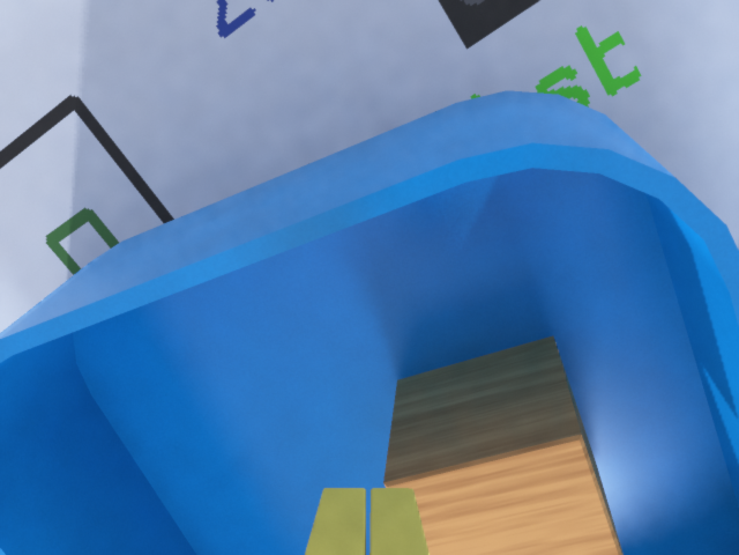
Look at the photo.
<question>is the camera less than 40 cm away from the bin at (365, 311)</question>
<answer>yes</answer>
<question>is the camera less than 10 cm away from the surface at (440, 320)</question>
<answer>no</answer>
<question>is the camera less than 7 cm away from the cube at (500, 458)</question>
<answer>no</answer>
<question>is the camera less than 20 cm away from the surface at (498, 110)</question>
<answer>yes</answer>
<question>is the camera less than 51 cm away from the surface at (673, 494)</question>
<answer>yes</answer>
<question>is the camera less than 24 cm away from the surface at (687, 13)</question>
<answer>yes</answer>
